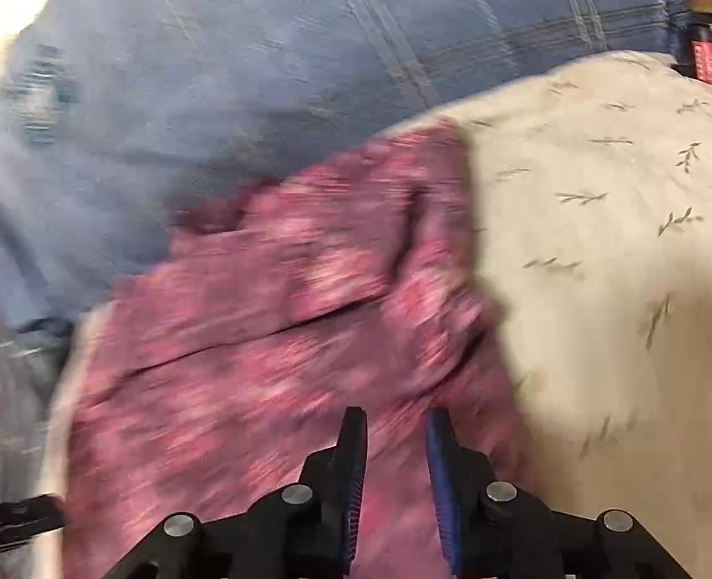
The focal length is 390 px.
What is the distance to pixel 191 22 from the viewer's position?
0.887 feet

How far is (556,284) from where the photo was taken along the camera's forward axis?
15.7 centimetres

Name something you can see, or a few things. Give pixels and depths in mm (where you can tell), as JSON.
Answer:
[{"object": "garment", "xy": [279, 352]}, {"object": "cushion", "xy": [698, 295], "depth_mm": 113}]

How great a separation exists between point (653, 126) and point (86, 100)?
0.52 metres

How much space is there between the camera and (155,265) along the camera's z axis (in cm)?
45.7

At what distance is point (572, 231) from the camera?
0.17m

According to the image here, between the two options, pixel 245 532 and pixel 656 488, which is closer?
pixel 245 532

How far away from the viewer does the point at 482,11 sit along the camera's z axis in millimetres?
230

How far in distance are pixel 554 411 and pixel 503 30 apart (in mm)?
269

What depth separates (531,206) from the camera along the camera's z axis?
0.19 meters

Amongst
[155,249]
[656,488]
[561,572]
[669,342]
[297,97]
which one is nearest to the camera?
[561,572]

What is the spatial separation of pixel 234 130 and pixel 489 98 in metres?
0.22

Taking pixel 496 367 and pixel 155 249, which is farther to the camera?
pixel 155 249

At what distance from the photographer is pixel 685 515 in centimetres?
7.8

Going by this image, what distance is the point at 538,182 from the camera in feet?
0.64

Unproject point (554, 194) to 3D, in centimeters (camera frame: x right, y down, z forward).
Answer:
(10.5, -5.2, 18.6)

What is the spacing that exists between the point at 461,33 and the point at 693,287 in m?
0.24

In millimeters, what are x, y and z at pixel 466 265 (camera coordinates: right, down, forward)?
(54, -12, 187)
